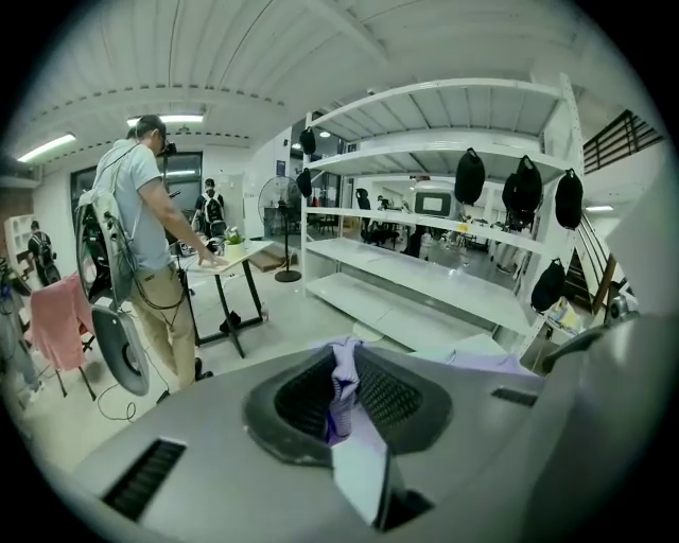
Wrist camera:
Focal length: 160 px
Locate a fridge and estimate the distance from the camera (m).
not in frame

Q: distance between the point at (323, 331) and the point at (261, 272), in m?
about 1.69 m

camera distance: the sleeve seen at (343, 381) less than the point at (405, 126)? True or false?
true

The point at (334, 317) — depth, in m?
about 1.55 m

